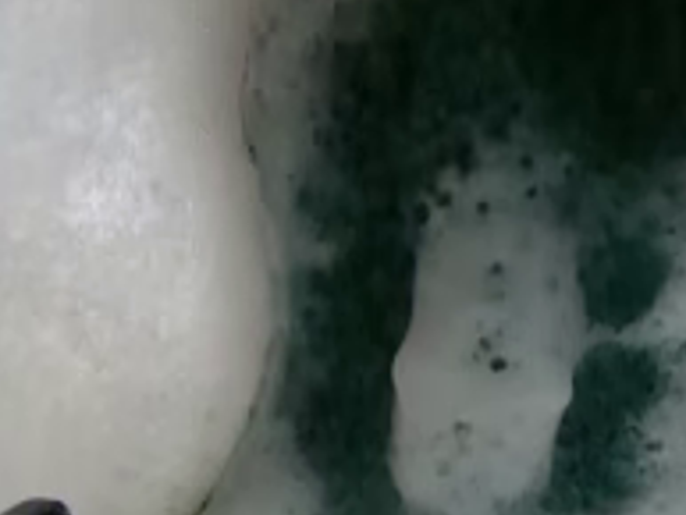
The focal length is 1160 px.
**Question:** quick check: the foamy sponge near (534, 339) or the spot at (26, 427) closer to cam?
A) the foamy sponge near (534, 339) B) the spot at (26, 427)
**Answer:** A

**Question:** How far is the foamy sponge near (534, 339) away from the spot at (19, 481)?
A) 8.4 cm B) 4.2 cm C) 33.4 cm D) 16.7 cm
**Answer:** A

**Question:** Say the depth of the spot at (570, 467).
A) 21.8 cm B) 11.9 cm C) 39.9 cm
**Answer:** B

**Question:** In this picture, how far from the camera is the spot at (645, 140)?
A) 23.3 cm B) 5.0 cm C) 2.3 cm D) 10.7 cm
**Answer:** D

